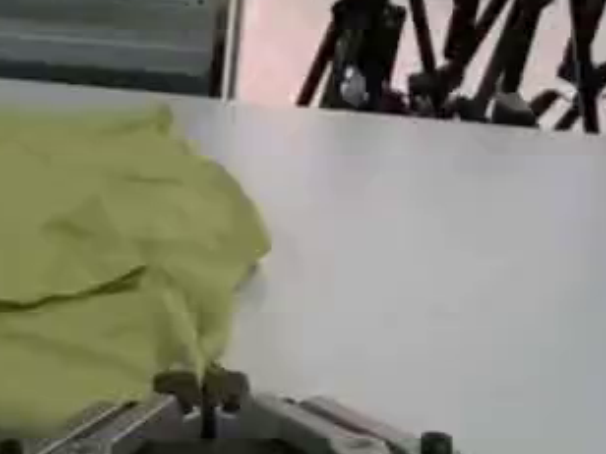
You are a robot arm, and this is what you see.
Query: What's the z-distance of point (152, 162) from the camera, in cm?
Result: 40.9 cm
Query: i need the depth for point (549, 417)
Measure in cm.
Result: 26.0 cm
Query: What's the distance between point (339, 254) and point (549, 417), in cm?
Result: 13.0 cm
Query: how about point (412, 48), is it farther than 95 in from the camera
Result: no
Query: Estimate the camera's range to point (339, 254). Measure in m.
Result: 0.351 m
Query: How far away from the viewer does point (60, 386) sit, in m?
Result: 0.222 m
